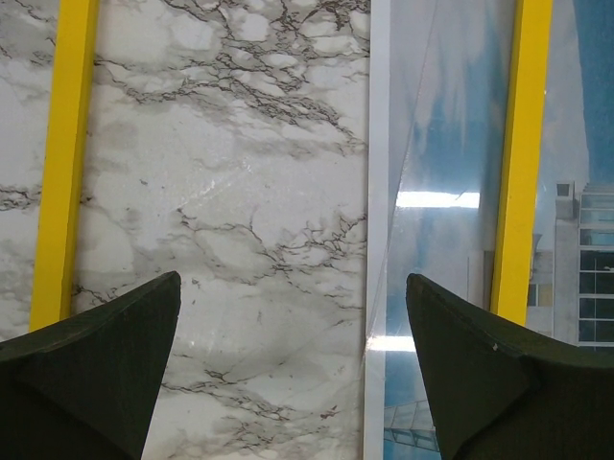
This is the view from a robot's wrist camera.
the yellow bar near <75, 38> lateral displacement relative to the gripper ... left 15.4 cm
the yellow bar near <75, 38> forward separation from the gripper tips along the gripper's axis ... 18.6 cm
